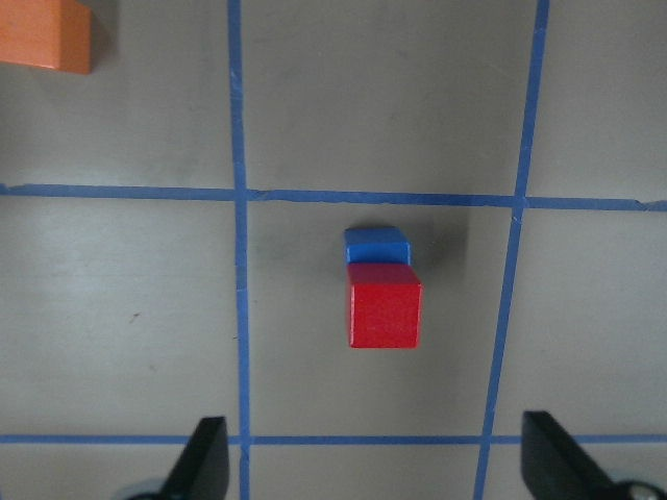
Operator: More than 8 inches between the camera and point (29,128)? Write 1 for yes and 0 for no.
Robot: 1
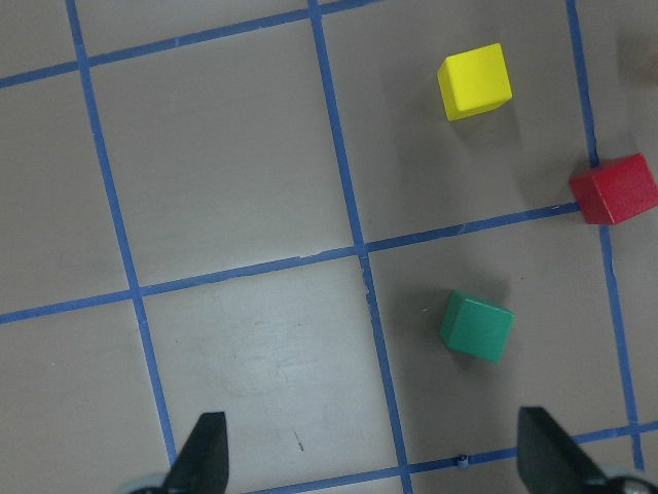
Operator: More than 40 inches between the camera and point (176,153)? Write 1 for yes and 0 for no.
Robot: 0
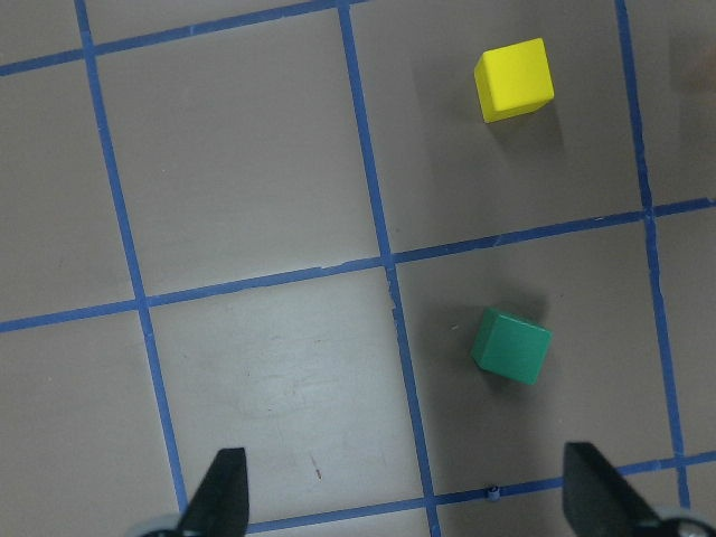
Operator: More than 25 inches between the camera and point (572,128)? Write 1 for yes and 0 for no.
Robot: 0
